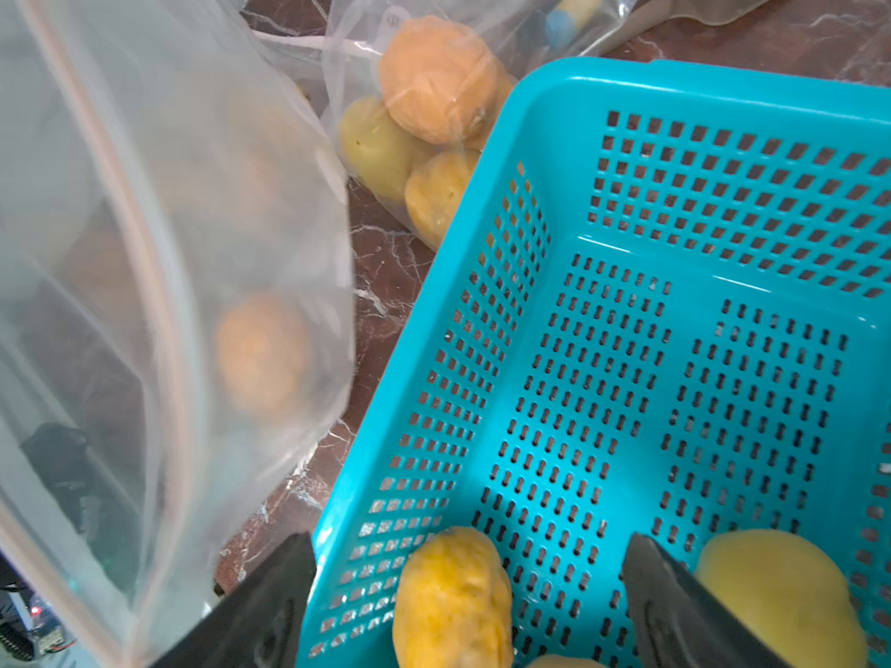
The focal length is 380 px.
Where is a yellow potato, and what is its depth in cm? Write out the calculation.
Location: (452, 601)
Endpoints: (396, 597), (512, 597)
Apparent size = 512 - 396 = 116 px
Actual size ≈ 6.1 cm
Distance from the camera = focal length × actual size / apparent size = 380 × 6.1 / 116 = 20.0 cm
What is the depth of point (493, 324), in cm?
23.3
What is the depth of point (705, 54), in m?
0.294
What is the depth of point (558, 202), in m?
0.248
